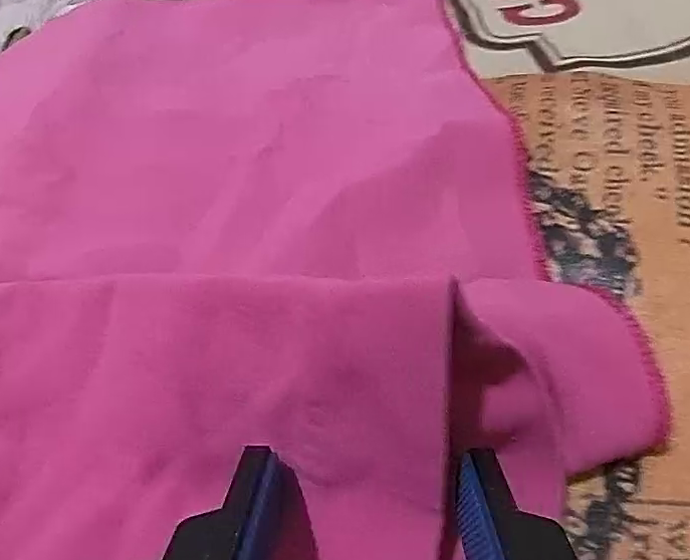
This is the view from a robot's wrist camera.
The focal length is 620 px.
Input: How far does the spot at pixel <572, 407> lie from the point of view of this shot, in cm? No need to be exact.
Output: Depth: 13 centimetres.
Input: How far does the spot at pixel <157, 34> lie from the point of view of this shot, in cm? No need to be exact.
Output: Depth: 24 centimetres.
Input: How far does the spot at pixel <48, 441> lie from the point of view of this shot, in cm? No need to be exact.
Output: Depth: 12 centimetres.
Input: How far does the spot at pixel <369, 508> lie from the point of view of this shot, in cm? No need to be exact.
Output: Depth: 11 centimetres.
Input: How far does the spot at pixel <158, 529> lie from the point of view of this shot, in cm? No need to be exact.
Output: Depth: 11 centimetres.
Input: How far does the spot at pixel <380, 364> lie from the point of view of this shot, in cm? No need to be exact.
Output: Depth: 11 centimetres.
